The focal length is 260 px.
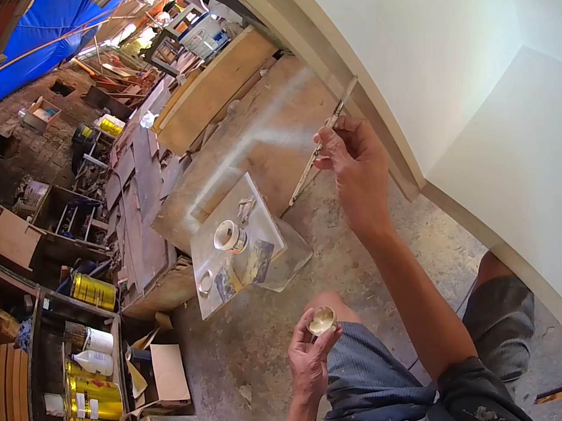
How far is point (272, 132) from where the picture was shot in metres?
1.161

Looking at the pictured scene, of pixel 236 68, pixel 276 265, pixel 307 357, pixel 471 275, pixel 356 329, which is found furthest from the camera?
pixel 236 68

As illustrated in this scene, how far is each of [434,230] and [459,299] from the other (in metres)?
0.245

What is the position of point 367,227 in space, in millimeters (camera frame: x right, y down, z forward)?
(90, 17, 262)

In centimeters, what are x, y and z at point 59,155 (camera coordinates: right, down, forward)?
(-364.6, -94.4, 307.4)

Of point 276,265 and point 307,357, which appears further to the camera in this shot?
point 276,265

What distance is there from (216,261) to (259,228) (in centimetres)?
22.5

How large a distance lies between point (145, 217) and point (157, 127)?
0.777 metres

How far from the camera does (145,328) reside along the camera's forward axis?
1.609m

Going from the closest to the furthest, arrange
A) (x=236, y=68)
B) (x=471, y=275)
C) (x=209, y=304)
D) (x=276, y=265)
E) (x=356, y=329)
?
(x=356, y=329), (x=471, y=275), (x=209, y=304), (x=276, y=265), (x=236, y=68)

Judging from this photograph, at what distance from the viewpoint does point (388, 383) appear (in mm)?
426

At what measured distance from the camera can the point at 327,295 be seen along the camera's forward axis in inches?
24.80

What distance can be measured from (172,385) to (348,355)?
120.4 cm

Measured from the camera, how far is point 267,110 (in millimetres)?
1136

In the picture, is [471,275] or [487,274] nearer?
[487,274]

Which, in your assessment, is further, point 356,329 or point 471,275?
point 471,275

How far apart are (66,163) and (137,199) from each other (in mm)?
2467

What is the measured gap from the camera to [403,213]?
2.803ft

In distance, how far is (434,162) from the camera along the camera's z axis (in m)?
0.420

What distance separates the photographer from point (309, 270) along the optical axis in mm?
1030

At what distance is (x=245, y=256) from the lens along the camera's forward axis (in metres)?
0.806

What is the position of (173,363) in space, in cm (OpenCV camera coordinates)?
(-63.6, 86.9, 123.4)

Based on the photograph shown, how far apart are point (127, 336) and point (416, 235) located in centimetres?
207.5
